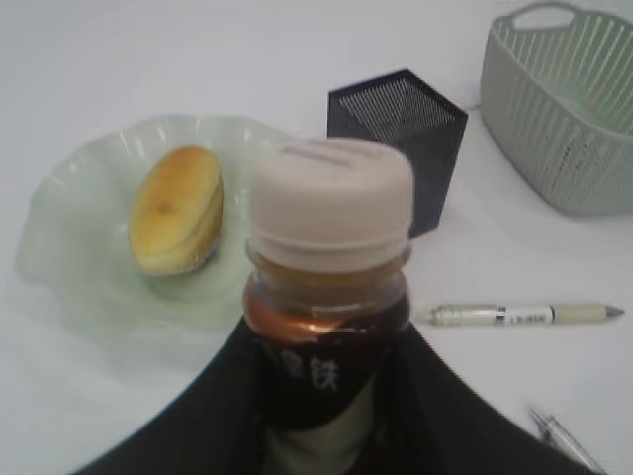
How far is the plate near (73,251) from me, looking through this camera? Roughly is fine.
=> Somewhere near 34 centimeters.
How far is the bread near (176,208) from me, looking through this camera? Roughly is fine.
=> Somewhere near 33 centimeters.
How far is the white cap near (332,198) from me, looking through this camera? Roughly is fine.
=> Somewhere near 8 centimeters.
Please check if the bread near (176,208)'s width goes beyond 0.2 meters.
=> no
